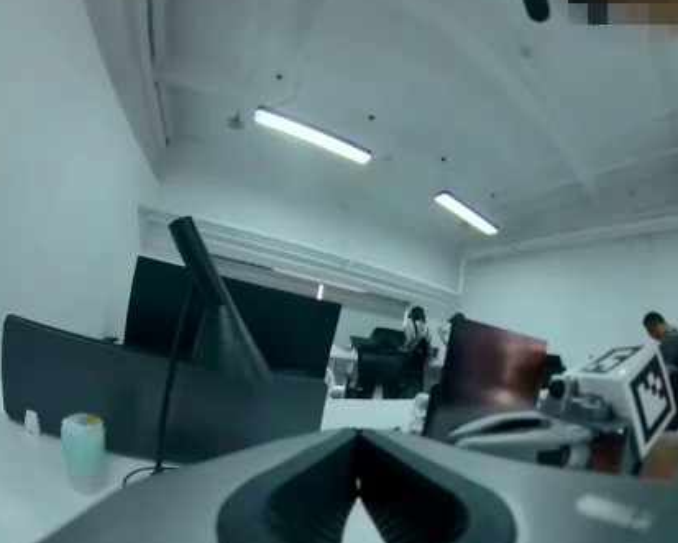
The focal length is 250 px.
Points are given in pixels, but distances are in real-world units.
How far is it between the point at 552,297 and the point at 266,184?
465.2cm

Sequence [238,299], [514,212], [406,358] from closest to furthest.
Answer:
[238,299], [406,358], [514,212]

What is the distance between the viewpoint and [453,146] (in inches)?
112.69

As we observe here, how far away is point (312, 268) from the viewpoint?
148.38 inches

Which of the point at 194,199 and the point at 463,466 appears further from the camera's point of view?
the point at 194,199

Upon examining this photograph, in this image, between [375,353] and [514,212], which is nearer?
[375,353]

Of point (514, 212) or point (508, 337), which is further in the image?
point (514, 212)

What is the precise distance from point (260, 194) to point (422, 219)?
114.31 inches

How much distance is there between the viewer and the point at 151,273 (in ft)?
1.917

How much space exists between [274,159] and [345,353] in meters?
3.058

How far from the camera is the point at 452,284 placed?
4822 mm

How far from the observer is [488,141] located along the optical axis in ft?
8.570

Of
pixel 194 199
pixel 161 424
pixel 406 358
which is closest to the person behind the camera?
pixel 161 424

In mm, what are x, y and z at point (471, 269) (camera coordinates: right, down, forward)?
(2692, -93, 4656)

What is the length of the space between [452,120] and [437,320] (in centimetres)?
355.1

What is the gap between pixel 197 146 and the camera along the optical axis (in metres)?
3.177

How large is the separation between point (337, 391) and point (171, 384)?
3.631m

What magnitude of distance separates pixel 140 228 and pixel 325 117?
2635mm

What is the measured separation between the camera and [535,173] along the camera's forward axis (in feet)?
8.980

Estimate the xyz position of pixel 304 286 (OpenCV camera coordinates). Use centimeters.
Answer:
(-56.0, 23.2, 398.9)

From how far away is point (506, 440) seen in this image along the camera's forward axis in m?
0.122

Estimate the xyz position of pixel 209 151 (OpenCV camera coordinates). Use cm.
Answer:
(-183.1, -174.5, 323.6)

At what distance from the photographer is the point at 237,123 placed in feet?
7.903
